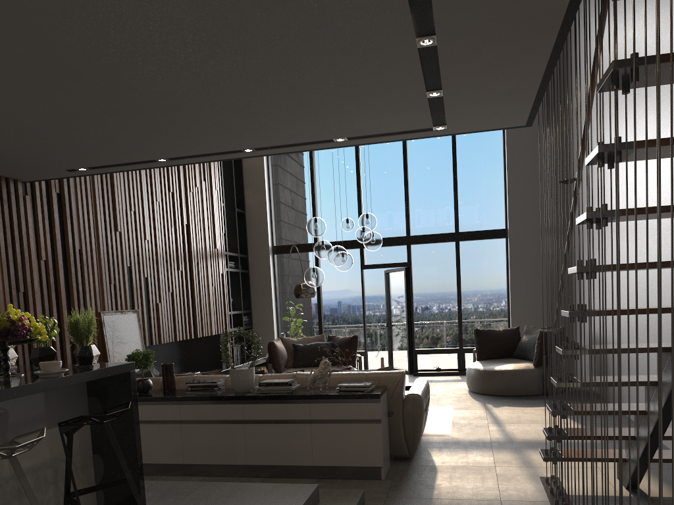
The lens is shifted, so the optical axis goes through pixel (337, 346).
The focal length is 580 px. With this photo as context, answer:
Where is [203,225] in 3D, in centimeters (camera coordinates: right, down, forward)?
(-201, -181, 863)

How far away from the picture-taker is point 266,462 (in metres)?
4.78

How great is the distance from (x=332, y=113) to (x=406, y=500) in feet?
8.80

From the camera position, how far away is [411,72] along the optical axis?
3.09m

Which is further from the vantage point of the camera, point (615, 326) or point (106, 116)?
point (615, 326)

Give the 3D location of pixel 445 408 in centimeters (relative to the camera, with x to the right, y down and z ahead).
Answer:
(137, 78, 727)

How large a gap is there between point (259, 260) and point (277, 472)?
261 inches

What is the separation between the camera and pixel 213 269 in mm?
8961

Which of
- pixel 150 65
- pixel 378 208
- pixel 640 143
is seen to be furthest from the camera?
pixel 378 208

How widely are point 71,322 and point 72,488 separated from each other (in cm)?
94

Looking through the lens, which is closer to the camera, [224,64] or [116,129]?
[224,64]

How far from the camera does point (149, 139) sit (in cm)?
406

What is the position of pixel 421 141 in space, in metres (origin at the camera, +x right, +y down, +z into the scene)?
(1.50, -3.64, 10.22)

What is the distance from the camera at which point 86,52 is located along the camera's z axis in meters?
2.65

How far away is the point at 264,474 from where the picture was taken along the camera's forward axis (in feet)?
15.8

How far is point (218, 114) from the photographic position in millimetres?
3603

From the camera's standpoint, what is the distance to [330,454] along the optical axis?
4.65m

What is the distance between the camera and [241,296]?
1042 cm

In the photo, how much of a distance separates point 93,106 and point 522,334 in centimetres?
807

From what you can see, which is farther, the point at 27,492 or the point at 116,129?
the point at 116,129

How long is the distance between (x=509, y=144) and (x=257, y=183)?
4506 mm

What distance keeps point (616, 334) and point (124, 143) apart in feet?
18.3

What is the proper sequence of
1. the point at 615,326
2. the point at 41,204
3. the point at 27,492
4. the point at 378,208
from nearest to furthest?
the point at 27,492, the point at 41,204, the point at 615,326, the point at 378,208
